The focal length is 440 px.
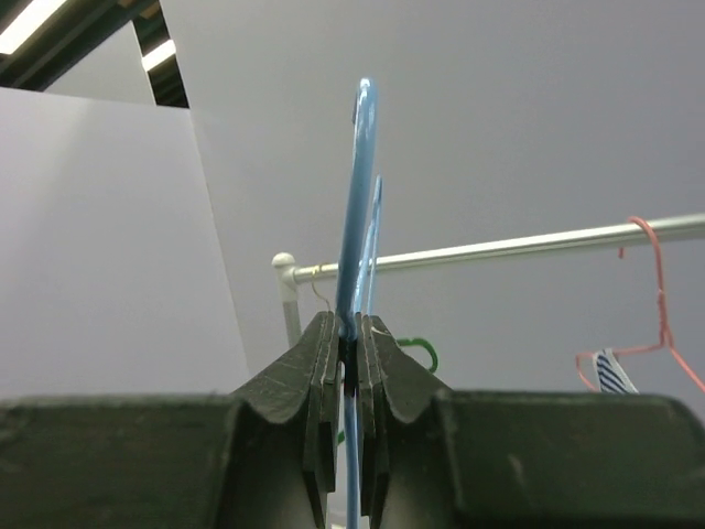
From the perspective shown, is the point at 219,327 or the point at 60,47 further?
the point at 60,47

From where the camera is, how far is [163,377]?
0.847 metres

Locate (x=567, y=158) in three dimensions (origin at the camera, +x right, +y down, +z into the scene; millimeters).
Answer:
(289, -139, 572)

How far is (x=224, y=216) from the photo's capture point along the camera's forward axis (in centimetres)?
98.4

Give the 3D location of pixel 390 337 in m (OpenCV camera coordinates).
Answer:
(0.011, 0.020, 0.118)

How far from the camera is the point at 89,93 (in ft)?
3.807

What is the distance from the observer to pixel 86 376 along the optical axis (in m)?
0.734

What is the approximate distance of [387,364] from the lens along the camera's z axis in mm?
97

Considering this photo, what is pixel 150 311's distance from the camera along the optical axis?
0.843 m

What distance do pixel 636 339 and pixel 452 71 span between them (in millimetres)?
457

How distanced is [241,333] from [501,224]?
2.149ft

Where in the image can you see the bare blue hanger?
(359, 198)

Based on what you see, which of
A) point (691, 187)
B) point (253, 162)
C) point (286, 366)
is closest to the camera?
point (286, 366)

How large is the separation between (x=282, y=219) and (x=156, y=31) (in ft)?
7.469

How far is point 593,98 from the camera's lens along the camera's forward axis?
544 millimetres

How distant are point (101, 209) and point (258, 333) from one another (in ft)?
1.345

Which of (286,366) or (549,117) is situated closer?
(286,366)

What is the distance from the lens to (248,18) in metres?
0.844
